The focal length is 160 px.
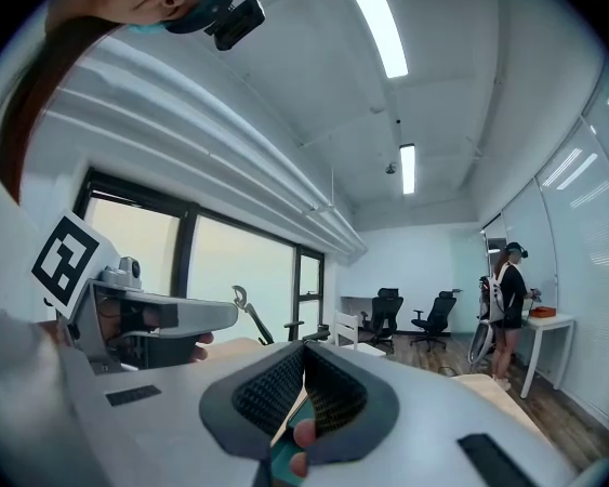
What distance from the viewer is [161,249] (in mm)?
1034

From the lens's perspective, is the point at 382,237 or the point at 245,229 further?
the point at 382,237

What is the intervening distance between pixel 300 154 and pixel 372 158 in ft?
4.278

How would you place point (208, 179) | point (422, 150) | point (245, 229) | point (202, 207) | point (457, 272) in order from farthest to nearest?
point (457, 272), point (422, 150), point (245, 229), point (202, 207), point (208, 179)

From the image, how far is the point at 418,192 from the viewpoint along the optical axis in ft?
11.025

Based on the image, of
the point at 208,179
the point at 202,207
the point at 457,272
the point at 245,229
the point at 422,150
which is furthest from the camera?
the point at 457,272

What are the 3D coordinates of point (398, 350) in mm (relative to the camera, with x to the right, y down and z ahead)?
(1625, 1806, 2187)

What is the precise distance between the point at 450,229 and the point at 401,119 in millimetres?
2543

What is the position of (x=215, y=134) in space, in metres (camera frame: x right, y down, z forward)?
(-0.564, -0.706, 0.872)

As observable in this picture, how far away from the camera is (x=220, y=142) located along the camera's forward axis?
925 millimetres

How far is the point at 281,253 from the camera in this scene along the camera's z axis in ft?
7.541

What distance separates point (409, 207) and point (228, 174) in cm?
380.5

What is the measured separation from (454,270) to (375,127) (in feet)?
10.310

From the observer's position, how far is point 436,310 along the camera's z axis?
2.448m

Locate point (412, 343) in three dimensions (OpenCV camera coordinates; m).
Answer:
(2.062, 1.864, 2.371)

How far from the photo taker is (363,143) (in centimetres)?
224.7

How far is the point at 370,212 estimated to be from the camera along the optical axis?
12.893ft

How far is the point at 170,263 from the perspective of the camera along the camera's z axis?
1078 mm

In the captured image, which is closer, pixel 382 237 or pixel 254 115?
pixel 254 115

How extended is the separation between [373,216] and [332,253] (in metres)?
1.582

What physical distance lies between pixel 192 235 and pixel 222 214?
0.396 metres

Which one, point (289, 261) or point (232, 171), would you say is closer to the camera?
point (232, 171)

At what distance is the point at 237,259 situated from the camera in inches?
65.48
